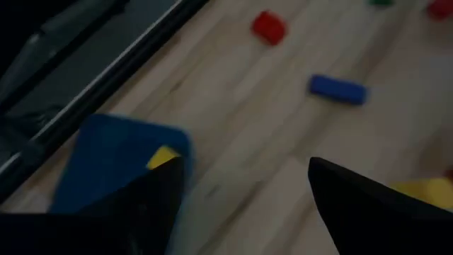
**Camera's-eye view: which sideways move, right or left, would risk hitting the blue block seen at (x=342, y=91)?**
Right.

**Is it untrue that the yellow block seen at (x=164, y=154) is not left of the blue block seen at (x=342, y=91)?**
Yes.

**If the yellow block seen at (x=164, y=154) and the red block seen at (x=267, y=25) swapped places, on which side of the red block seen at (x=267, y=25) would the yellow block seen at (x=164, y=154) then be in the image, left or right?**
Right.

